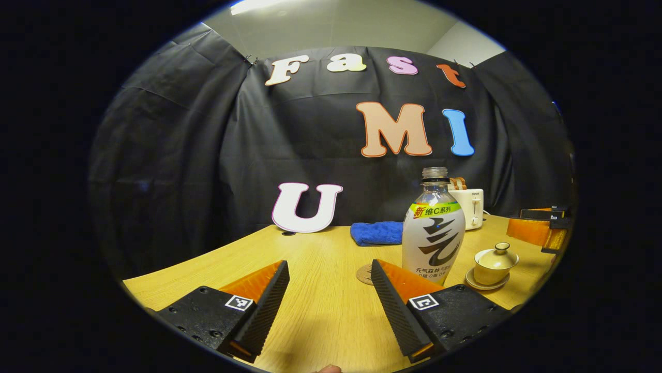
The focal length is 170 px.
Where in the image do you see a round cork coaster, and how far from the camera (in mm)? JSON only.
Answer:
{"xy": [364, 274], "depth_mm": 269}

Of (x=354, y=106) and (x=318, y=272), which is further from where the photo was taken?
(x=354, y=106)

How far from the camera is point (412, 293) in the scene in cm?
7.6

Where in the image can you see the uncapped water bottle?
(433, 230)

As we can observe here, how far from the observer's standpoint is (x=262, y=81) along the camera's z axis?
0.773 meters

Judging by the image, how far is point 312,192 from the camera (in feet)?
2.537

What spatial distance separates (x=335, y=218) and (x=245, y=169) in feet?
1.678

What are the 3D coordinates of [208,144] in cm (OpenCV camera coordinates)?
(-58.4, -24.5, 61.1)

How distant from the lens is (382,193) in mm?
748

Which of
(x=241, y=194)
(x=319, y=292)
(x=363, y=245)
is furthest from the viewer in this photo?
(x=241, y=194)

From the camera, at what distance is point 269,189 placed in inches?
30.20

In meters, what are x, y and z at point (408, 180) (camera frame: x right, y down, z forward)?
(0.368, -0.048, 0.713)

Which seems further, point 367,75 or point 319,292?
point 367,75

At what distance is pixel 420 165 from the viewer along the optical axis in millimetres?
703

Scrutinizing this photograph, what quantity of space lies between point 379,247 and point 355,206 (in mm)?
350

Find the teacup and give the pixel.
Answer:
(494,260)

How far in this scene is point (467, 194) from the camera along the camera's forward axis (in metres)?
0.424

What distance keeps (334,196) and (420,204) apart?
60.2 centimetres

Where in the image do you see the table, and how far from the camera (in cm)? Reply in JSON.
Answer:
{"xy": [320, 311], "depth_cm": 16.7}

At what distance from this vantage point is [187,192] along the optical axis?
0.540 metres

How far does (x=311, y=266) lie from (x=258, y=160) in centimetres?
64.4
